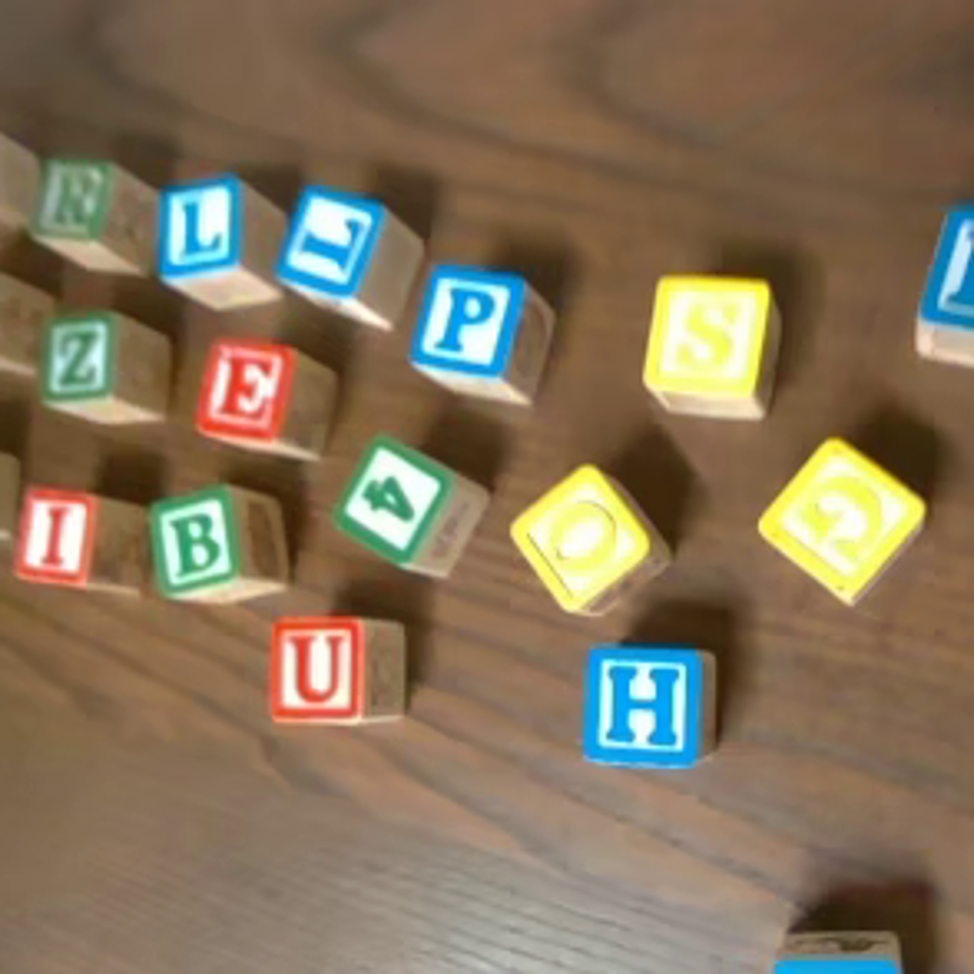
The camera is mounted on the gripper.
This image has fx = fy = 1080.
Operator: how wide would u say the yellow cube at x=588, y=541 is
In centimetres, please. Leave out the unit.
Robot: 3.2
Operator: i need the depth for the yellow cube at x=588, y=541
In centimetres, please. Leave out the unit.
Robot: 29.1
